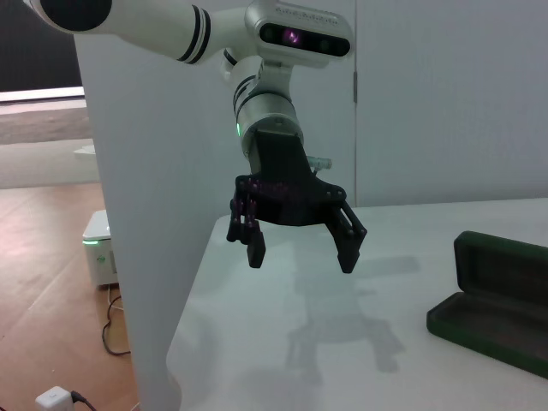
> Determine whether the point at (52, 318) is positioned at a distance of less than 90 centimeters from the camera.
no
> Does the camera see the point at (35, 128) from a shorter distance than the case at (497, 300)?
no
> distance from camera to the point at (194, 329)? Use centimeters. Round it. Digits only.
47
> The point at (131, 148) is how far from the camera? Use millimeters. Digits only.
737
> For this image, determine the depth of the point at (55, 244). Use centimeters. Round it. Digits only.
264
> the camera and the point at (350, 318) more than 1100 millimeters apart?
no
